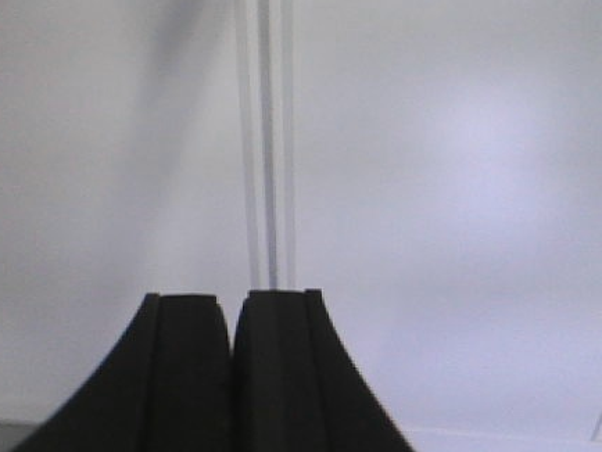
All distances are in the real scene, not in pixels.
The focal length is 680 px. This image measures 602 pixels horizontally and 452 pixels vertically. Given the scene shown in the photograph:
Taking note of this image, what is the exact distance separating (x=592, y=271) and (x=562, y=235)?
0.069m

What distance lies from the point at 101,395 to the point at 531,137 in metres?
0.729

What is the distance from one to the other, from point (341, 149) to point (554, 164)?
0.741 ft

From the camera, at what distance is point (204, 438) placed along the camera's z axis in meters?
0.080

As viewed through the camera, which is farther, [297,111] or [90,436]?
[297,111]

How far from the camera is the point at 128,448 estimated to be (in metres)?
0.074

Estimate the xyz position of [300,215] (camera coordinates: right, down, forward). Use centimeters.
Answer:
(-0.1, -1.3, 84.5)

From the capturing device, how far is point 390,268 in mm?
885

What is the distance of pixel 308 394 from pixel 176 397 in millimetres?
16

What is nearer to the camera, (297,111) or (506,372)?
(297,111)

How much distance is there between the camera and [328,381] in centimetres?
9.0

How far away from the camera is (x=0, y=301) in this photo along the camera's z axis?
1.000m

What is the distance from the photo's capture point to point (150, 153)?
2.640 feet

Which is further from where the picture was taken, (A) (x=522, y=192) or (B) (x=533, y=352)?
(B) (x=533, y=352)

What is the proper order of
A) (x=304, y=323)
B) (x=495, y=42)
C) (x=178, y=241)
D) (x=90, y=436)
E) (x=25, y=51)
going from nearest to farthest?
(x=90, y=436) < (x=304, y=323) < (x=495, y=42) < (x=25, y=51) < (x=178, y=241)

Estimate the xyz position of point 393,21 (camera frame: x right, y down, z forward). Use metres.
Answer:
(0.091, -0.202, 0.674)

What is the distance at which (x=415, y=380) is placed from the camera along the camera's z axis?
101.3 cm

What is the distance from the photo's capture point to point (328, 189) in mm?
817

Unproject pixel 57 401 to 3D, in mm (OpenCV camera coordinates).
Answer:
(-403, 291, 1132)

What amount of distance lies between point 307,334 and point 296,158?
0.700m

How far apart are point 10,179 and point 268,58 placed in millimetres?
386

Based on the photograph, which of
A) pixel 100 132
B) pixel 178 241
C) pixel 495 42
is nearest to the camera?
pixel 495 42

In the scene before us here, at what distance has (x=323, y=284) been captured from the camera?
0.885 meters
